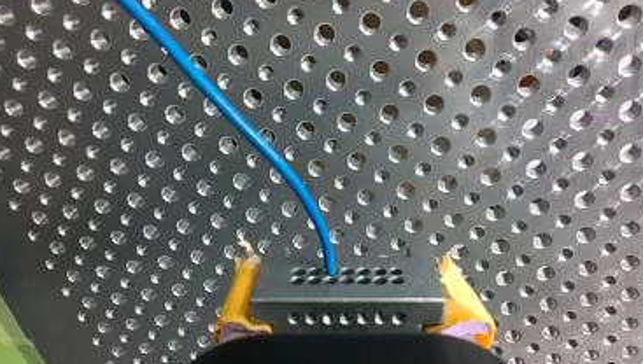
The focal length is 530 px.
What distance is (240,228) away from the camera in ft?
0.923

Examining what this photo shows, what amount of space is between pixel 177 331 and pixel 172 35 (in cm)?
17.8

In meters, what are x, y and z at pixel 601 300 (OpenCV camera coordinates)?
(0.146, 0.062, 0.269)

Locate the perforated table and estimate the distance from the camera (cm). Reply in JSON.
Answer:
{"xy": [533, 111], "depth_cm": 23.0}

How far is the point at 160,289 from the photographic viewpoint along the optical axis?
0.309 meters

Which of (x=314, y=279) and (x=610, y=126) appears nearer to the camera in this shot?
(x=314, y=279)

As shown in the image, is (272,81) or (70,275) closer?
(272,81)

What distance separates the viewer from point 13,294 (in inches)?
12.91

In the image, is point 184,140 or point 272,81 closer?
point 272,81

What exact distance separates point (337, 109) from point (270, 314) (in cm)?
14.7

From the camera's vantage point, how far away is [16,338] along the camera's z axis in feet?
1.136

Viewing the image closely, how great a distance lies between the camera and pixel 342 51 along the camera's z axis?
231mm

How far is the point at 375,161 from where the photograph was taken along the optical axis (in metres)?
0.252

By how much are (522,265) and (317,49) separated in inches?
5.86

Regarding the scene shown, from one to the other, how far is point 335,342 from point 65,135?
0.772ft

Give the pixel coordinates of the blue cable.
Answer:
(258, 142)

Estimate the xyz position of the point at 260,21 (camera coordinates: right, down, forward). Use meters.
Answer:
(-0.026, -0.069, 0.231)

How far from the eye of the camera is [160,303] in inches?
12.36

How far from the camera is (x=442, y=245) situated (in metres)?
0.268
